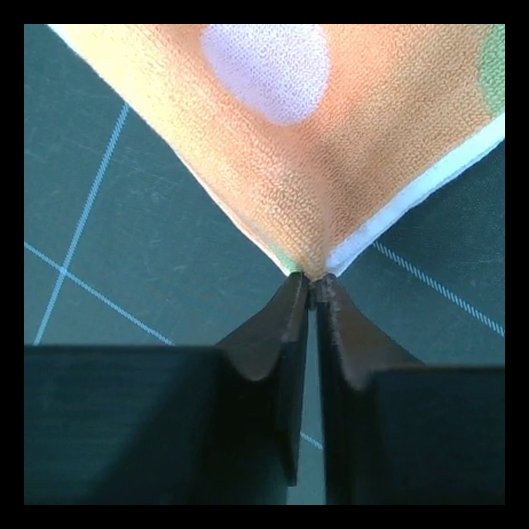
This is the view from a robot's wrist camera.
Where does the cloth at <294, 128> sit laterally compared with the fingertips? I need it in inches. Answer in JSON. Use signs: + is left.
{"left_in": 0.2}
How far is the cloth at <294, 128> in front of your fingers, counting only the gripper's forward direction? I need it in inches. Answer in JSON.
{"result_in": 1.5}
